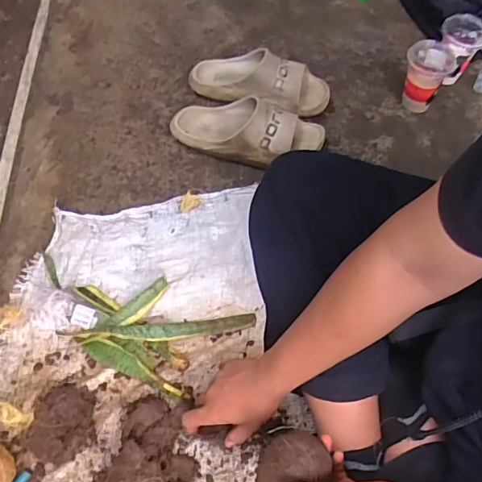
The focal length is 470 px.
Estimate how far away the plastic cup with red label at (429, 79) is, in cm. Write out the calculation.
Endpoints: (445, 45), (403, 105)
True size ≈ 15.7 cm
Apparent size = √((445 − 403)² + (105 − 45)²) = 73 px
Distance = focal length × true size / apparent size = 470 × 15.7 / 73 = 101.1 cm
